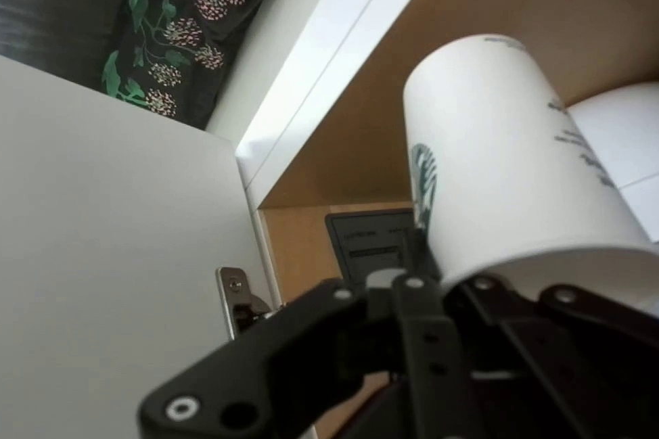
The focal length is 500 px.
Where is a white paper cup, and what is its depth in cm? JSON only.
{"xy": [524, 214], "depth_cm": 13.5}
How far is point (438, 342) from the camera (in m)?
0.10
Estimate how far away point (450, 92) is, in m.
0.17
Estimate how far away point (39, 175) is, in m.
0.20
